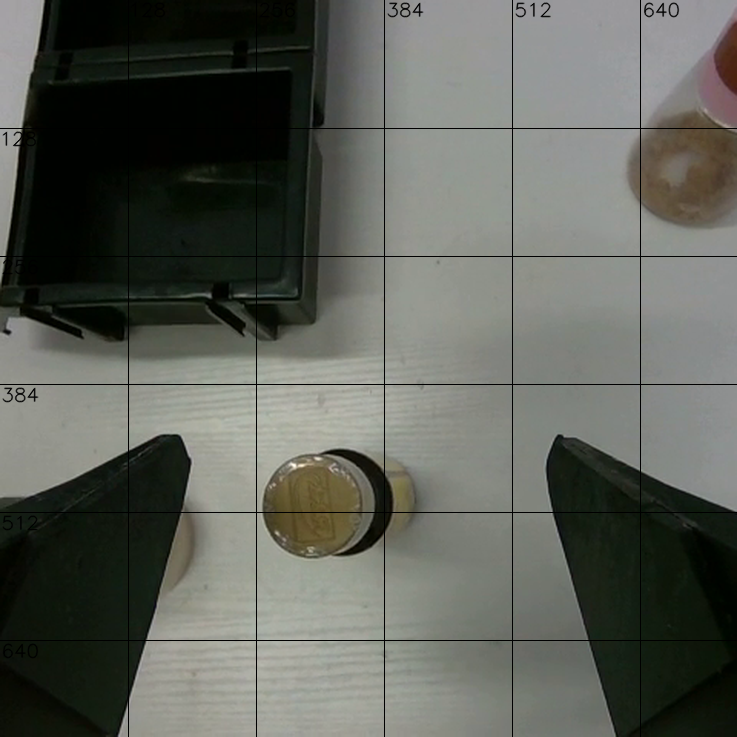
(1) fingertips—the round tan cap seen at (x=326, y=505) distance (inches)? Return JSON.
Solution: {"result_in": 0.9}
